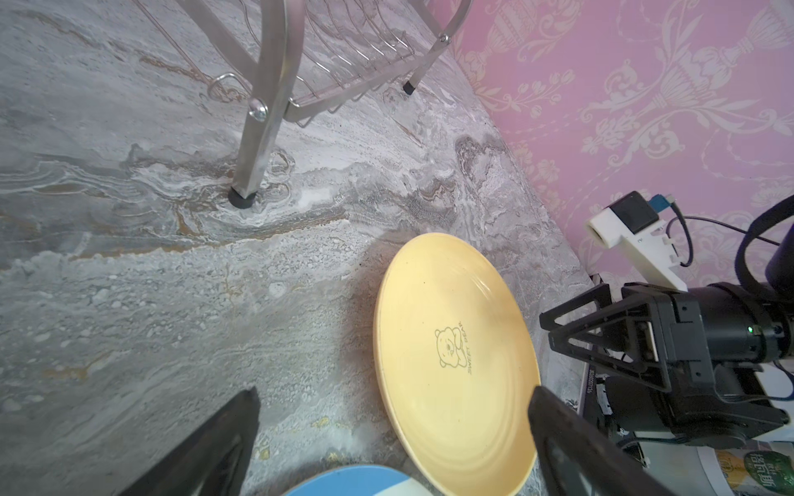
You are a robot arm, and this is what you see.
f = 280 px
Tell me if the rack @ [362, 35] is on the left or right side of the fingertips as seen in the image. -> Left.
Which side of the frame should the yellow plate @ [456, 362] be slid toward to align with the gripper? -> Left.
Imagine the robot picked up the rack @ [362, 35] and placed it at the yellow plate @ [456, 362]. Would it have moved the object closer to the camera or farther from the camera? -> Closer.
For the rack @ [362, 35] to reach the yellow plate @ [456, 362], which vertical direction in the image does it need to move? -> Down.
